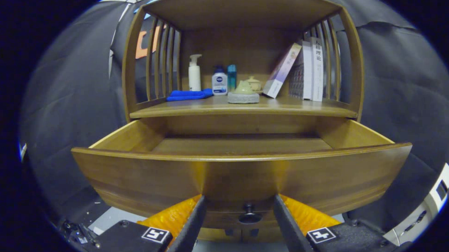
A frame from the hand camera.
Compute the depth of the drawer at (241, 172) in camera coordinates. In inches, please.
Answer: Roughly 4.7 in
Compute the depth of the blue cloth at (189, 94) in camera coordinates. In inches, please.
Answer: Roughly 18.7 in
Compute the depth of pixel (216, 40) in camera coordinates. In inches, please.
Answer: Roughly 20.5 in
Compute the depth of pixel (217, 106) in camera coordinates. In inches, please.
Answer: Roughly 11.5 in
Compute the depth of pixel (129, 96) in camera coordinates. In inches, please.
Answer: Roughly 11.3 in
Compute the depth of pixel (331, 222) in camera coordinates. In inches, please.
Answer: Roughly 2.4 in
